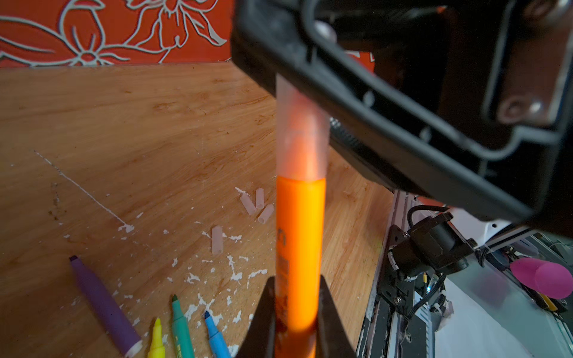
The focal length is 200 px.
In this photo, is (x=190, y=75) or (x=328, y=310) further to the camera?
(x=190, y=75)

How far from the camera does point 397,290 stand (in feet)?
1.260

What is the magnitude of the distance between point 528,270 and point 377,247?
18.59 inches

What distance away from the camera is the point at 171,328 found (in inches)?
8.84

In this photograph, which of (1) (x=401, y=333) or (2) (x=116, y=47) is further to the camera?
(2) (x=116, y=47)

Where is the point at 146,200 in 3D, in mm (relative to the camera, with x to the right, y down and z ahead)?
(-216, 39, 301)

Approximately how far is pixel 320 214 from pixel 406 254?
1.417 ft

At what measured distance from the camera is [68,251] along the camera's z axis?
0.756ft

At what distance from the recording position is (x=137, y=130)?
37.5 centimetres

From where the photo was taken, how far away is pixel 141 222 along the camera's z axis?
0.281m

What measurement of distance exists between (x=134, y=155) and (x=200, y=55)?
45.1 cm

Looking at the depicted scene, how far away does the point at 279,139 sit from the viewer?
60 mm

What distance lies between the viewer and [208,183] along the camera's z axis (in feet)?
1.203

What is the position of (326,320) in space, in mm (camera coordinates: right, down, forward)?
(13, 48, 70)

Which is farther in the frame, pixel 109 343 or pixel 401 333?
pixel 401 333

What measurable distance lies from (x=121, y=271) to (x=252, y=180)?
0.237 meters

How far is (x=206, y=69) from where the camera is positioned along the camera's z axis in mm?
629

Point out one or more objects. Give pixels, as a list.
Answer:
- orange pen [300, 236]
